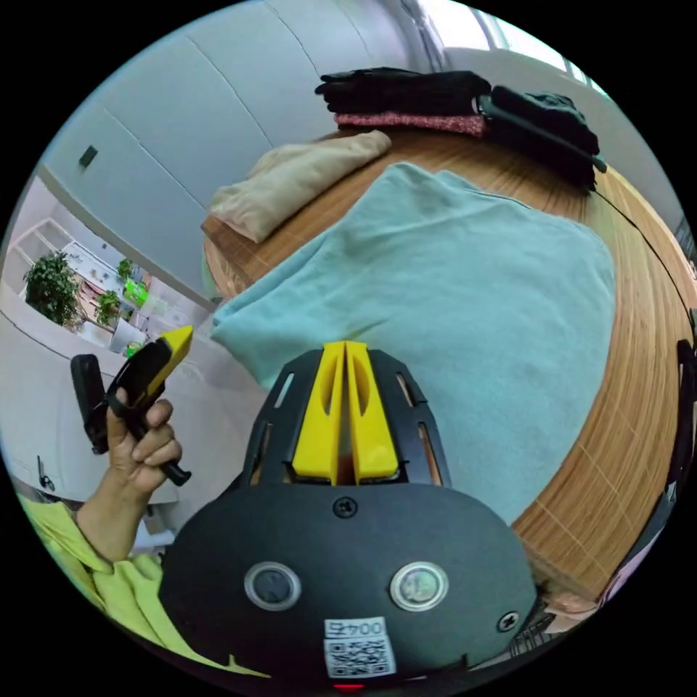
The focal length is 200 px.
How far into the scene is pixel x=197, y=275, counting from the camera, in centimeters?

Estimated at 90.0 centimeters.

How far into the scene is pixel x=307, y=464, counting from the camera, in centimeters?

Estimated at 6.0 centimeters.

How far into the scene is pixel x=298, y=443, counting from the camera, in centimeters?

Estimated at 6.6 centimeters.

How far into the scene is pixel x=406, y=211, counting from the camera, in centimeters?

Estimated at 15.1 centimeters.

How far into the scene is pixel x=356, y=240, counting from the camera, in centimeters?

Estimated at 15.9 centimeters.

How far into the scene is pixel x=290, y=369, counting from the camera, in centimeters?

Estimated at 9.5 centimeters.

